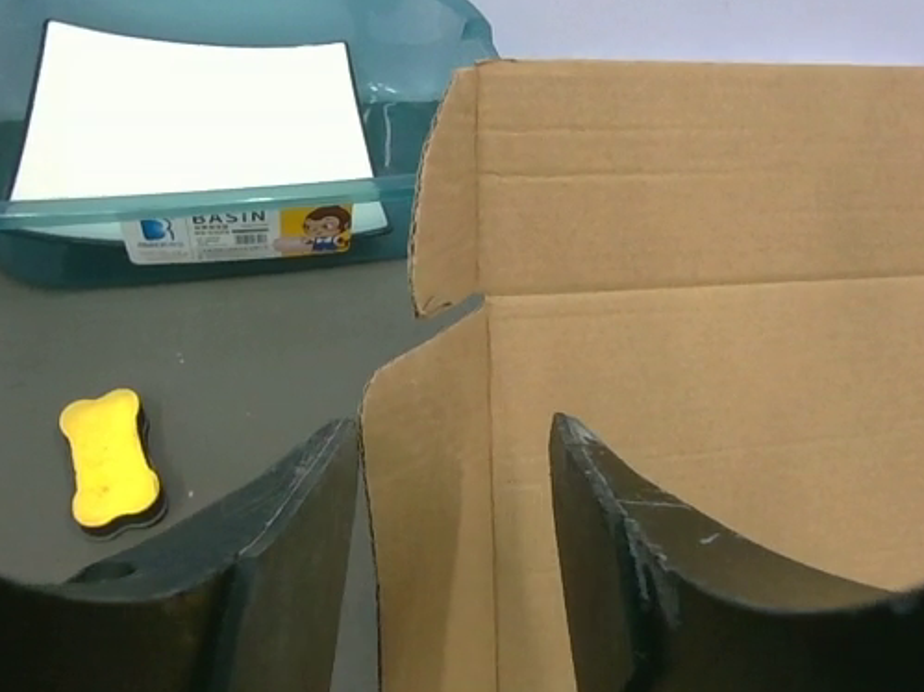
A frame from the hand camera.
Moving the yellow sponge away from the photo's centre by pushing: which side is the pusher on, left or right? Answer: right
Of the two sideways gaps around the yellow sponge, is the gap to the left border the larger one? Answer: no
